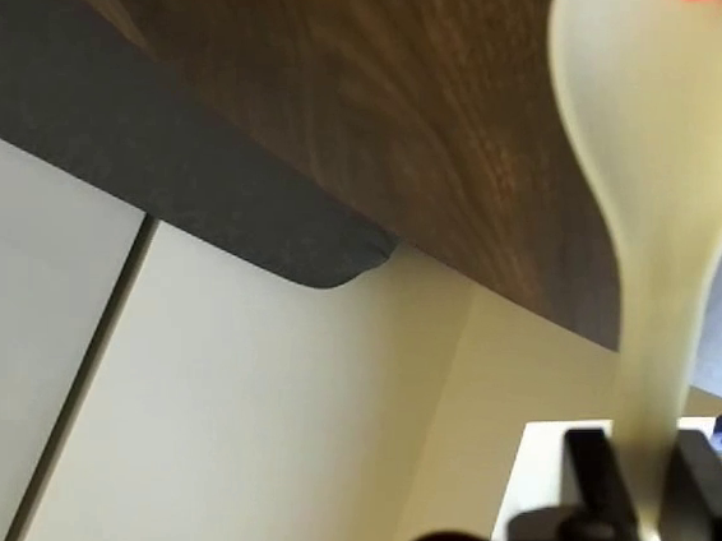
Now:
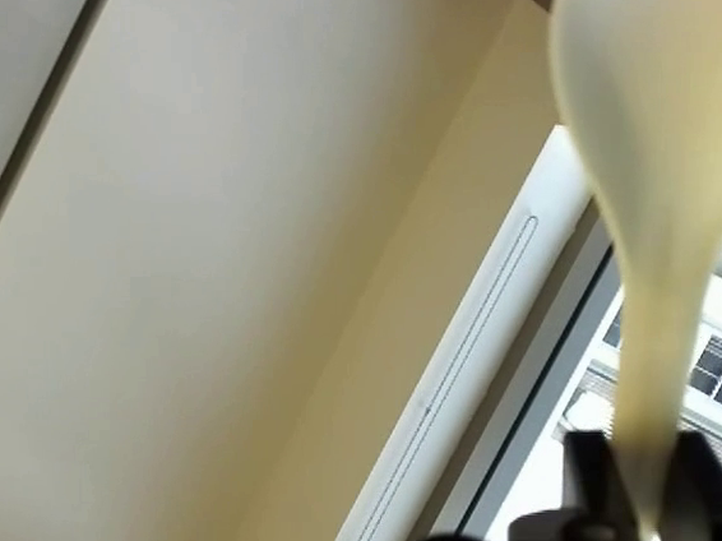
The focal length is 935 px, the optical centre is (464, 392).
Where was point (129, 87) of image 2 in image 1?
[109, 468]
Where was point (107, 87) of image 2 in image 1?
[88, 472]
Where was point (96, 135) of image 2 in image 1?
[79, 520]
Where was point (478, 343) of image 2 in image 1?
out of view
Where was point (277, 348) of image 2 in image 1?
out of view
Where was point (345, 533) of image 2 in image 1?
out of view
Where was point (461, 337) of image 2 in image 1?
out of view
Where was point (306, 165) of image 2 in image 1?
[288, 509]
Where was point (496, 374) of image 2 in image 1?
out of view
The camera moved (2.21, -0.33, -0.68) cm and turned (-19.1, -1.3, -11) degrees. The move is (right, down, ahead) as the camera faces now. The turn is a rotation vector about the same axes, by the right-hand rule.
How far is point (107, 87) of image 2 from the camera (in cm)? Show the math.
In image 1: (88, 472)
Lens distortion: small
Corrected for the turn = (88, 472) rotated by (19.1, 1.3, 11) degrees = (120, 83)
Disparity in x = 120 - 107 = 13 px
Pixels from centre = 120 - 464 = -344 px
Depth = (focal length · move right - pixels from centre · move ahead) / disparity = (935 · 2.21 - (-344) · (-0.68)) / 13 = (2066.35 - 233.92) / 13 = 1832.43 / 13 = 141.0 cm
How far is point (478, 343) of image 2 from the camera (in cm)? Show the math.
In image 1: out of view, so can't triangulate
Depth ≈ 149.6 cm
